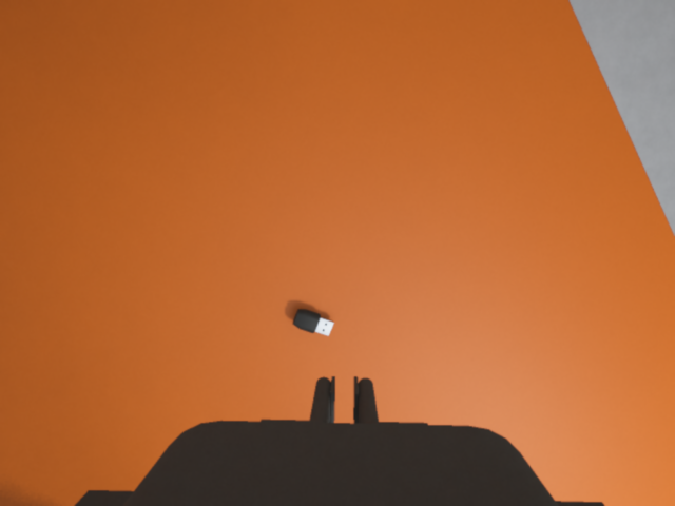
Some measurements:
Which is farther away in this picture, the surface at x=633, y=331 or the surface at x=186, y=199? surface at x=633, y=331
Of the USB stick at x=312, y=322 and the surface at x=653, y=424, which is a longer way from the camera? surface at x=653, y=424
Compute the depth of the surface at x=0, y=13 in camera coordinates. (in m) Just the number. 0.319
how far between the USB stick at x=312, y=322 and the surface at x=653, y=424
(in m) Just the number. 0.342
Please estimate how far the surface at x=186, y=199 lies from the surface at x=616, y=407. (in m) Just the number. 0.417
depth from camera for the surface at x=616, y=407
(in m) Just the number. 0.458
